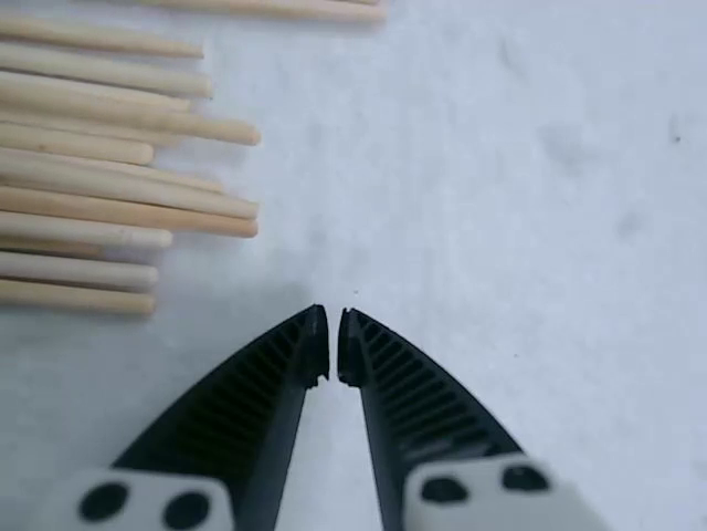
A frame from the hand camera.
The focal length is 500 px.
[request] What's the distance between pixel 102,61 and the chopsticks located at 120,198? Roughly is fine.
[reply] 0.04 m
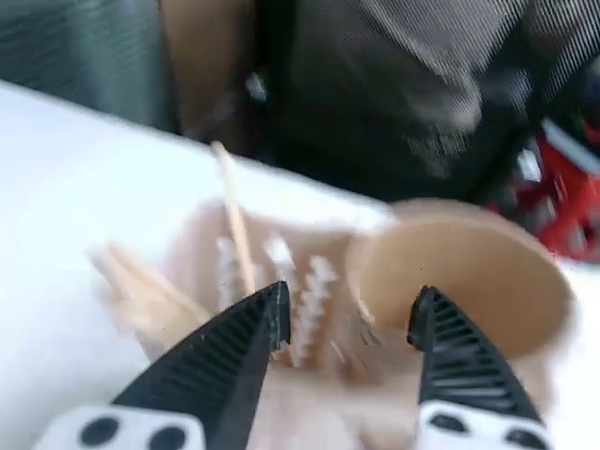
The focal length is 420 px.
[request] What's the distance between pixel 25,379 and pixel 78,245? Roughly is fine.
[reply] 0.12 m
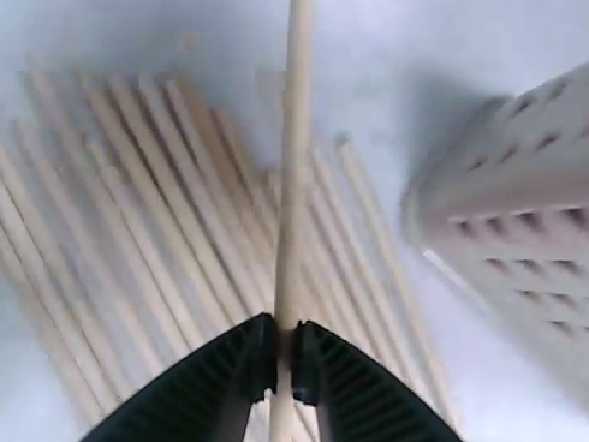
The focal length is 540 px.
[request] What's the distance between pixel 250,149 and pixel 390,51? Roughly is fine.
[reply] 0.06 m
